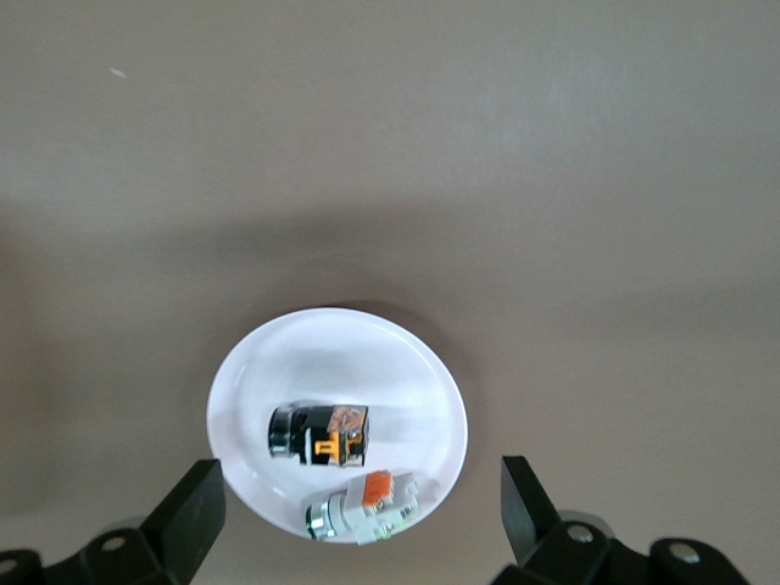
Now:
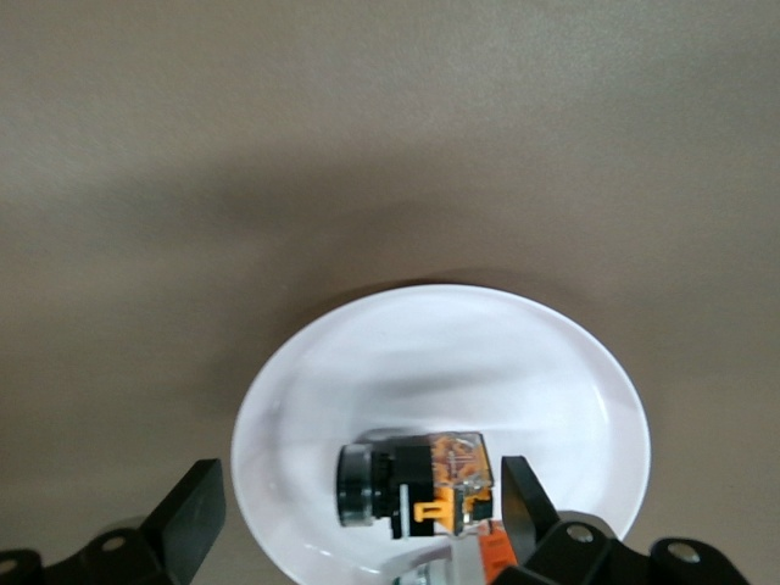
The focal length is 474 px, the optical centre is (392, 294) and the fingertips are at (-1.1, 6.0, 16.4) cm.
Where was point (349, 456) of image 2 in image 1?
[279, 413]
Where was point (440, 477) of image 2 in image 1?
[332, 426]
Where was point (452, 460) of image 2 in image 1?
[344, 419]
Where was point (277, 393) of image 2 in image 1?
[238, 370]
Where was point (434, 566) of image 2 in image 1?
[334, 498]
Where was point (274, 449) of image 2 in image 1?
[234, 407]
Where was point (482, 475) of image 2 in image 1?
[358, 427]
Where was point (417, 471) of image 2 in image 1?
[319, 421]
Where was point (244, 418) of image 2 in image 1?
[216, 384]
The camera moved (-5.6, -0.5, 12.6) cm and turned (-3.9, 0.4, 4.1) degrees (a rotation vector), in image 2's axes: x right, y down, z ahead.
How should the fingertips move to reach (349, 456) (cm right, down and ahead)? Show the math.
Match in image 1: (279, 413)
Lens distortion: small
Corrected for the turn = (279, 413) rotated by (3.9, -0.4, -4.1) degrees = (285, 387)
Disparity in y = 387 - 456 = -69 px
Pixels from centre = 387 - 294 = 93 px
Depth = (focal length * move down - pixels from centre * move ahead) / disparity = (474 * (-0.5) - 93 * 12.6) / (-69) = (-237 - 1171.8) / (-69) = -1408.8 / (-69) = 20.4 cm
Right of the camera = (x - centre x) * depth / focal length = (349 - 392) * 20.4 / 474 = -1.9 cm
Down from the camera = (y - centre y) * depth / focal length = (456 - 294) * 20.4 / 474 = 7.0 cm
From the fingertips = (right, down, depth) - fingertips = (-1.9, 7.0, 20.4) - (-1.1, 6.0, 16.4) = (-0.8, 1.0, 4.0) cm
Would the fingertips close on that exact spot? no
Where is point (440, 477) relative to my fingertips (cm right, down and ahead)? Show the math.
Match in image 1: (332, 426)
Lens distortion: small
Corrected for the turn = (332, 426) rotated by (3.9, -0.4, -4.1) degrees = (338, 396)
Disparity in x = 338 - 440 = -102 px
Pixels from centre = 338 - 392 = -54 px
Depth = (focal length * move right - pixels from centre * move ahead) / disparity = (474 * (-5.6) - (-54) * 12.6) / (-102) = (-2654.4 - (-680.4)) / (-102) = -1974 / (-102) = 19.4 cm
Right of the camera = (x - centre x) * depth / focal length = (440 - 392) * 19.4 / 474 = 2.0 cm
Down from the camera = (y - centre y) * depth / focal length = (477 - 294) * 19.4 / 474 = 7.5 cm
From the fingertips = (right, down, depth) - fingertips = (2.0, 7.5, 19.4) - (-1.1, 6.0, 16.4) = (3.1, 1.5, 3.0) cm
Would the fingertips close on that exact spot? no
